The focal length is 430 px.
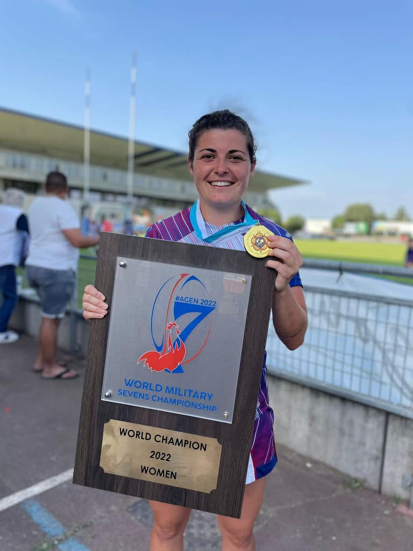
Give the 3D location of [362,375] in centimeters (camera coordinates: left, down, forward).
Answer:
(-114, 73, 314)

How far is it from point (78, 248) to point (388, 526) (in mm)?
3554

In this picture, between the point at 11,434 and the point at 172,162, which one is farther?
the point at 172,162

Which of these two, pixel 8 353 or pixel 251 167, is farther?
pixel 8 353

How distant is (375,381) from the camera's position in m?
3.08

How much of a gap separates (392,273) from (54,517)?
266 centimetres

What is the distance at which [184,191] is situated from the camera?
196 ft

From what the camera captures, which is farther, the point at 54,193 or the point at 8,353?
the point at 8,353

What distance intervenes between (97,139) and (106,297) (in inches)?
1840

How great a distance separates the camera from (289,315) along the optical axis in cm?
141

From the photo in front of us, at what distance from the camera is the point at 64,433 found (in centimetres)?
353

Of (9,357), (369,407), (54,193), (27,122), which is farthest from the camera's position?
(27,122)

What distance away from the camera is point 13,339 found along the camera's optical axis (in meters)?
5.90

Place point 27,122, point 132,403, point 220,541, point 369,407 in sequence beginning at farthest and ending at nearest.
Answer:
point 27,122 → point 369,407 → point 220,541 → point 132,403

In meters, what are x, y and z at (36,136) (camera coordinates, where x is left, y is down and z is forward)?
(16.73, -13.65, 42.44)

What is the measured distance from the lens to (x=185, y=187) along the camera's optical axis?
196 feet

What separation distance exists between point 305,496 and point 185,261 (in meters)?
2.27

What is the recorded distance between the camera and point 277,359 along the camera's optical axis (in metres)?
3.67

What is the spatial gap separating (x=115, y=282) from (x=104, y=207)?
28713 millimetres

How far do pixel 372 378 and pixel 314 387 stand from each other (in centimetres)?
42

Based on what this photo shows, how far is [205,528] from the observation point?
8.34 ft

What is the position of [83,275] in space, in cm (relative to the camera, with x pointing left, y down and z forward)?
(153, 0, 538)

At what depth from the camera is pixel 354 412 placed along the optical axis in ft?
9.97
